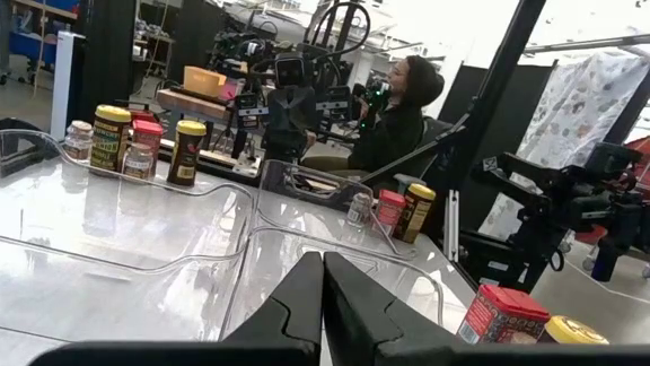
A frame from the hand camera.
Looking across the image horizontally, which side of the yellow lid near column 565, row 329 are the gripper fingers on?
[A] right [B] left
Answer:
B
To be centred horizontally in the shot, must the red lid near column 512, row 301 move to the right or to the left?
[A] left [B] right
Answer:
A
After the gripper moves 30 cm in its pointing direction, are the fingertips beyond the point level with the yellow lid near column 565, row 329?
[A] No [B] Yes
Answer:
B
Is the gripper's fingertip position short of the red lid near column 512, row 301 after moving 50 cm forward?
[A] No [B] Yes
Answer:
A
